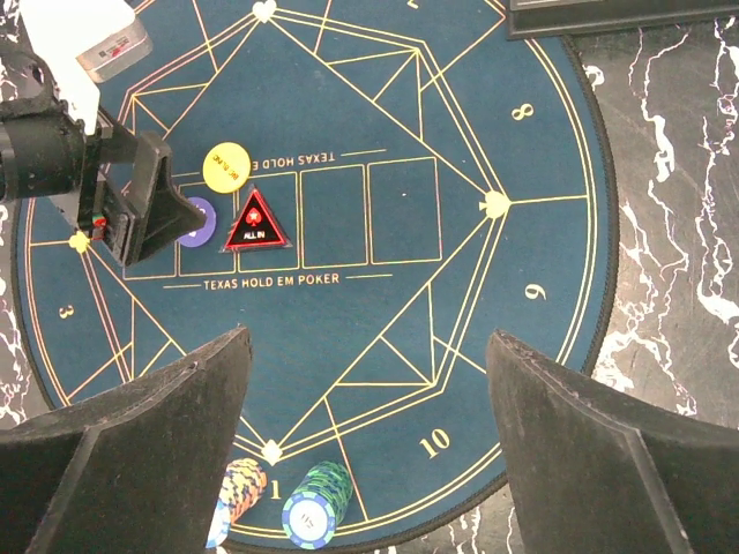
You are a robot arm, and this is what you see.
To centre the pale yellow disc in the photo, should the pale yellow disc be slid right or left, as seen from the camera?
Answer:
right
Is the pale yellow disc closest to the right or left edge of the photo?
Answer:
left
